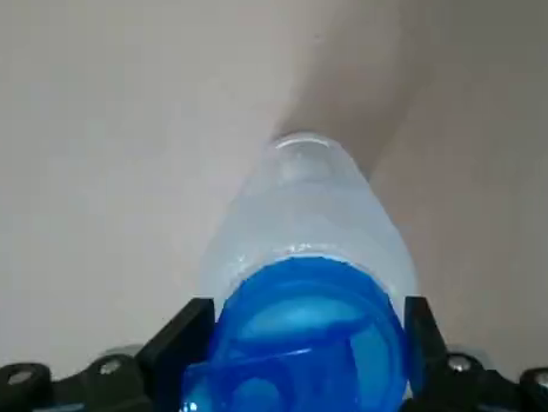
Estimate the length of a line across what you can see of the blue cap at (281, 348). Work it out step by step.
Actual size: about 5.7 cm
Edges: (208, 348), (403, 348)
Apparent size = 403 - 208 = 195 px
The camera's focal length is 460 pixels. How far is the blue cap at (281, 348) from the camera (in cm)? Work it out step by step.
Depth = focal length * actual size / apparent size = 460 * 5.7 / 195 = 13.4 cm
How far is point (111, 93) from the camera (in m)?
0.38
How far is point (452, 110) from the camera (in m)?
0.39
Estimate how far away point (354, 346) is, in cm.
13.0
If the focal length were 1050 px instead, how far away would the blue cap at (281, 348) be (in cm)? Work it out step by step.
Depth = focal length * actual size / apparent size = 1050 * 5.7 / 195 = 30.7 cm
